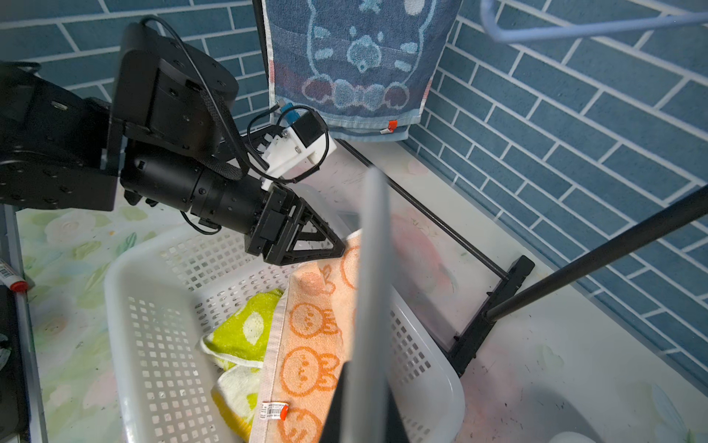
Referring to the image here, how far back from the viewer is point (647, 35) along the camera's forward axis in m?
0.303

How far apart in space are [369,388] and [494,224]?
0.535 m

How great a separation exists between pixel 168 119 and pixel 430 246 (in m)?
0.423

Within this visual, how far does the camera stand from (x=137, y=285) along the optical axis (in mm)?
293

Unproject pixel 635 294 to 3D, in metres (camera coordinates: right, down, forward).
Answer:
(0.467, 0.100, 0.415)

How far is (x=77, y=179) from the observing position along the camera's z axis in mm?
164

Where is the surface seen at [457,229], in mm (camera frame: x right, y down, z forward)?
(205, 0, 508)

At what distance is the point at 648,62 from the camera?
1.019ft

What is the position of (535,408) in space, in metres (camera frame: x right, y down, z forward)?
(0.249, 0.233, 0.347)

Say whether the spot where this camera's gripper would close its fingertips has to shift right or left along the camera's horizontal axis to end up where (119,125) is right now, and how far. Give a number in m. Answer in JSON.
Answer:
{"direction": "left", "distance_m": 0.158}

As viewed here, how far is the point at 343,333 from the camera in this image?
309 millimetres

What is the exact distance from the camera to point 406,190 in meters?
0.556

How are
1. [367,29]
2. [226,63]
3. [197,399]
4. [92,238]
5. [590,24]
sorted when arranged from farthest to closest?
[226,63] > [92,238] > [590,24] > [367,29] > [197,399]

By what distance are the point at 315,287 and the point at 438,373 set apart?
0.178 m

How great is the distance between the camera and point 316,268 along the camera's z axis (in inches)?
13.98

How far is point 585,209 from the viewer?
16.81 inches

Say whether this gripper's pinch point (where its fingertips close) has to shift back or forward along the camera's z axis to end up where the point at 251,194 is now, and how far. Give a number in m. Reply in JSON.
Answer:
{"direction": "forward", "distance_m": 0.136}

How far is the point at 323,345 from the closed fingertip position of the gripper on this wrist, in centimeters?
23.0

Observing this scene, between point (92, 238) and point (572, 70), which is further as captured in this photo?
point (92, 238)

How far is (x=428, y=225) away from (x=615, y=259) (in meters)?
0.297

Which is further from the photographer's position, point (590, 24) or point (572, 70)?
point (572, 70)

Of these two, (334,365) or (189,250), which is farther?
(189,250)

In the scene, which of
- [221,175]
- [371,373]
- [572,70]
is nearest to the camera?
[371,373]

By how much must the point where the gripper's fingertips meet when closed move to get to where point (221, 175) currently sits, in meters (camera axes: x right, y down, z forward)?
(-0.121, -0.096, 0.124)

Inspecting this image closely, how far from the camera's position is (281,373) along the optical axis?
28.8cm

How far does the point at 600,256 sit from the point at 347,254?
0.815 ft

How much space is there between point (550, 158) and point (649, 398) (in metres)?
0.373
